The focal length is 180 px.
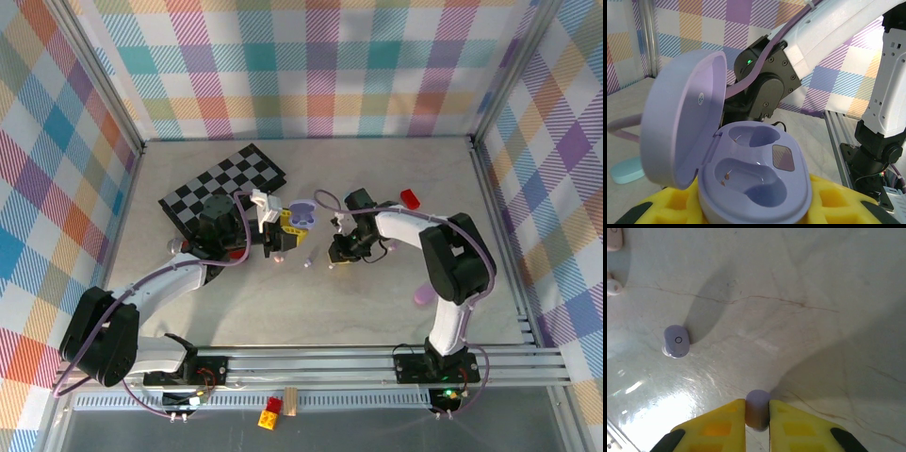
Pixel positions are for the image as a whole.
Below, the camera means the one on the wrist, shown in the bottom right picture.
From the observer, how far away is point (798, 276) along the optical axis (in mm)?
74

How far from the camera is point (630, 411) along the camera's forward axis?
23.3 centimetres

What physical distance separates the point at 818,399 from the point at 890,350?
38mm

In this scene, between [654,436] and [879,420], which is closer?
[879,420]

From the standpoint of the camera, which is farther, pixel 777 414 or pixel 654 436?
pixel 654 436

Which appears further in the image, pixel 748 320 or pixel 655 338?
pixel 655 338

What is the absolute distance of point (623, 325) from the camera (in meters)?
0.167

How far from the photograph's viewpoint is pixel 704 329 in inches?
4.41

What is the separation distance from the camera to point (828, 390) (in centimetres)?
8.3

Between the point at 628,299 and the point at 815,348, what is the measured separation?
0.150m

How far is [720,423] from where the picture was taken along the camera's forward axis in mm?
70

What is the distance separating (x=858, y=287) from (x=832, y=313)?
0.013 meters

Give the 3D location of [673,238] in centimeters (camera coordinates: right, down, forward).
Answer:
(-4.6, -5.8, 10.2)

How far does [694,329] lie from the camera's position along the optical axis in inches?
4.61

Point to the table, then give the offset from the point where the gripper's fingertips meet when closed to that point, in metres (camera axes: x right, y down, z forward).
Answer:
(817, 284), offset (0.023, -0.057, -0.022)

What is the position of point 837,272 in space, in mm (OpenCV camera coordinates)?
(30, -25, 66)

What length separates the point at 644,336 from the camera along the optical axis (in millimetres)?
153

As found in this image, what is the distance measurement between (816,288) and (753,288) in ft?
0.095
